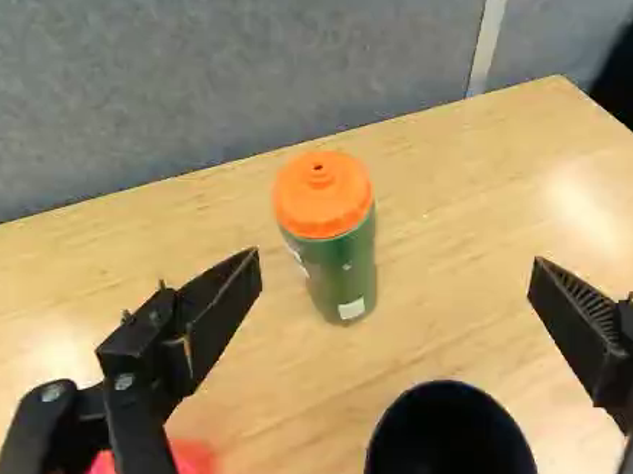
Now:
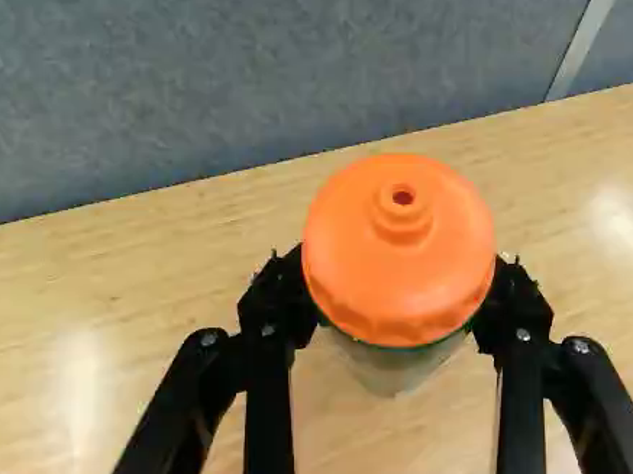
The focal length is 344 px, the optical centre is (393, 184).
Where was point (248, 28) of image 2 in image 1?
[204, 49]
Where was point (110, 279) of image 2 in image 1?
[99, 258]
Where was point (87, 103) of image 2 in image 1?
[75, 115]
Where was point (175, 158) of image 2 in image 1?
[150, 160]
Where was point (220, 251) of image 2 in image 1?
[191, 230]
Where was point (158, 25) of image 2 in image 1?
[132, 51]
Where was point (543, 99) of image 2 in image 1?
[464, 96]
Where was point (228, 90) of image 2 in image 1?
[191, 100]
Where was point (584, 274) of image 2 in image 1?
[484, 226]
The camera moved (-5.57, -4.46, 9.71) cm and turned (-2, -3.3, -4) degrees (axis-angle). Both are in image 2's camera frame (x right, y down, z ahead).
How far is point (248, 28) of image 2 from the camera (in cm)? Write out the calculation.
Same point in image 1: (204, 49)
Lens distortion: small
Corrected for the turn = (204, 49) rotated by (2, 3.3, 4) degrees = (236, 27)
Disparity in x = 236 - 248 = -12 px
Pixels from centre = 236 - 393 = -157 px
Depth = (focal length * move right - pixels from centre * move ahead) / disparity = (344 * (-5.57) - (-157) * 9.71) / (-12) = (-1916.08 - (-1524.47)) / (-12) = -391.61 / (-12) = 32.6 cm
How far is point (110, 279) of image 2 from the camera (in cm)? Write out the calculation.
Same point in image 1: (99, 258)
Lens distortion: small
Corrected for the turn = (99, 258) rotated by (2, 3.3, 4) degrees = (129, 224)
Disparity in y = 224 - 279 = -55 px
Pixels from centre = 224 - 184 = 40 px
Depth = (focal length * move down - pixels from centre * move ahead) / disparity = (344 * (-4.46) - 40 * 9.71) / (-55) = (-1534.24 - 388.4) / (-55) = -1922.64 / (-55) = 35.0 cm
